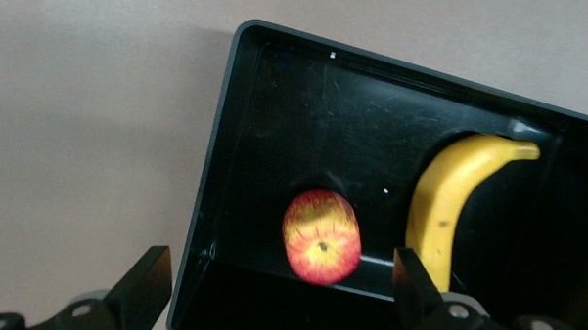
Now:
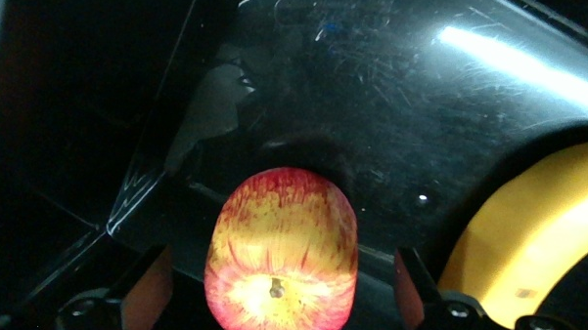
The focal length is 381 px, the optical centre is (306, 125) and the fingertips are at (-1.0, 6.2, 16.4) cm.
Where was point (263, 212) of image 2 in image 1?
[308, 213]
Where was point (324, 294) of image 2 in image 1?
[346, 243]
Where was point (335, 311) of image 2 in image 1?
[353, 251]
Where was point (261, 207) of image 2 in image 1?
[306, 211]
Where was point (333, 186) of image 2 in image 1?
[337, 194]
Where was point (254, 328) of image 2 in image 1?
[317, 271]
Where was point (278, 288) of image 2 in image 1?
[324, 246]
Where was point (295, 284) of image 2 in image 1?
[332, 242]
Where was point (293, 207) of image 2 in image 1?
[321, 206]
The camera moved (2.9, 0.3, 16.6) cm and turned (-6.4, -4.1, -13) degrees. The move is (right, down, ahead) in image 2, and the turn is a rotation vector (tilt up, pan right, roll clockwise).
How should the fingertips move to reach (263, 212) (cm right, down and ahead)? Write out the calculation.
Same point in image 1: (308, 213)
Lens distortion: small
Without the rotation = (308, 213) rotated by (6.4, 4.1, 13) degrees = (320, 171)
Shift in x = 320 - 263 = 57 px
Pixels from centre = 320 - 306 = 14 px
Depth = (focal length * move right - pixels from centre * move ahead) / shift = (381 * 2.9 - 14 * 16.6) / 57 = (1104.9 - 232.4) / 57 = 872.5 / 57 = 15.3 cm
Right of the camera = (x - centre x) * depth / focal length = (263 - 306) * 15.3 / 381 = -1.7 cm
Down from the camera = (y - centre y) * depth / focal length = (212 - 125) * 15.3 / 381 = 3.5 cm
Offset = (right, down, depth) - fingertips = (-1.7, 3.5, 15.3) - (-1.0, 6.2, 16.4) = (-0.7, -2.7, -1.1) cm
Between the fingers? no
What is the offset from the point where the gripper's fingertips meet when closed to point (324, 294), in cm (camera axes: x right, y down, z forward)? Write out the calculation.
Same point in image 1: (346, 243)
Lens distortion: small
Without the rotation = (346, 243) rotated by (6.4, 4.1, 13) degrees = (350, 208)
Shift in y = 208 - 294 = -86 px
Pixels from centre = 208 - 125 = 83 px
Depth = (focal length * move down - pixels from centre * move ahead) / shift = (381 * 0.3 - 83 * 16.6) / (-86) = (114.3 - 1377.8) / (-86) = -1263.5 / (-86) = 14.7 cm
Right of the camera = (x - centre x) * depth / focal length = (324 - 306) * 14.7 / 381 = 0.7 cm
Down from the camera = (y - centre y) * depth / focal length = (294 - 125) * 14.7 / 381 = 6.5 cm
Offset = (right, down, depth) - fingertips = (0.7, 6.5, 14.7) - (-1.0, 6.2, 16.4) = (1.7, 0.3, -1.7) cm
Between the fingers? yes
